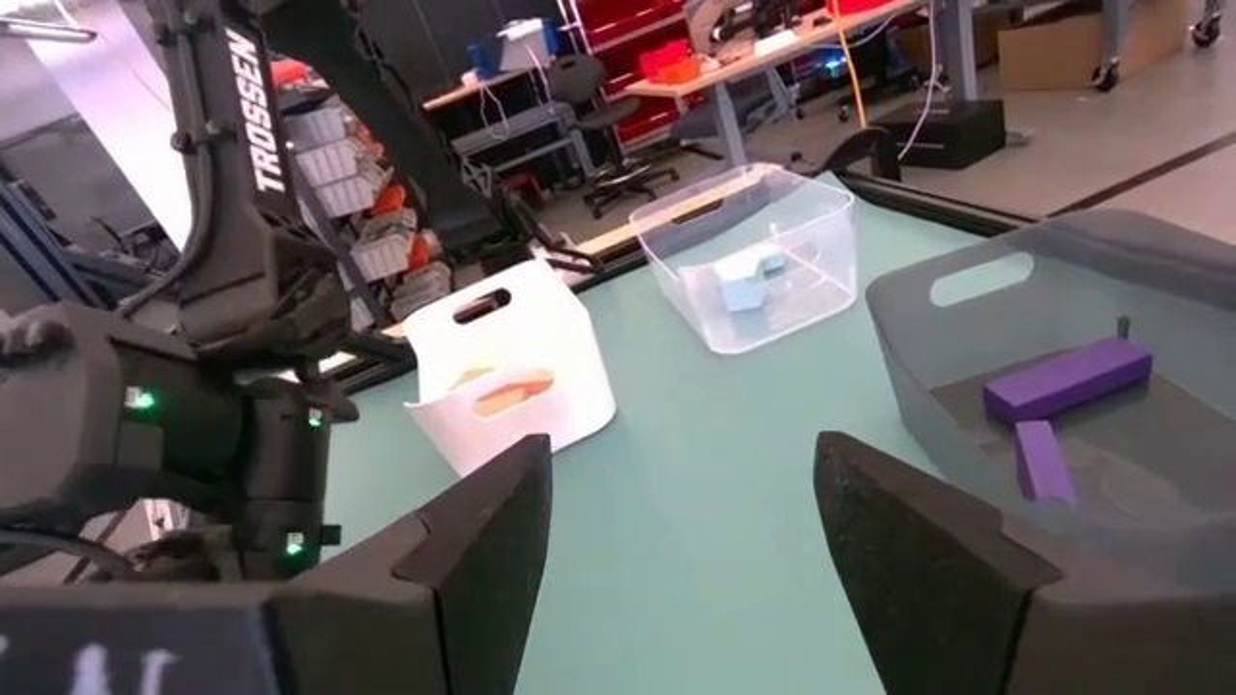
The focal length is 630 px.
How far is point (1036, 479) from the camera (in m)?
0.260
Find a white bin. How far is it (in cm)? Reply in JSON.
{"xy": [499, 340], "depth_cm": 56.9}
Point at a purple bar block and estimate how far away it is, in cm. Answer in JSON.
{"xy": [1032, 394], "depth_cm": 31.0}
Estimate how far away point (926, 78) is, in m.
3.522
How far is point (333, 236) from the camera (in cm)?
251.5
